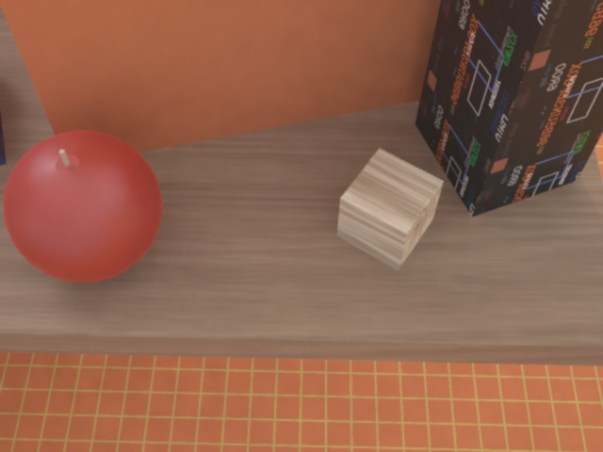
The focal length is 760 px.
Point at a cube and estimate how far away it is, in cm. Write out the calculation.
Pixel: (388, 208)
Edge pixels: (363, 249), (411, 164)
Span in the image = sqrt((411 - 363)^2 + (249 - 164)^2) = 98 px
Physical span: about 5.4 cm
Distance = focal length * physical span / span in the image = 760 * 5.4 / 98 = 41.9 cm
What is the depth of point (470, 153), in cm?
41.8
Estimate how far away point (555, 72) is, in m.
0.351
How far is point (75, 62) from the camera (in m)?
0.395
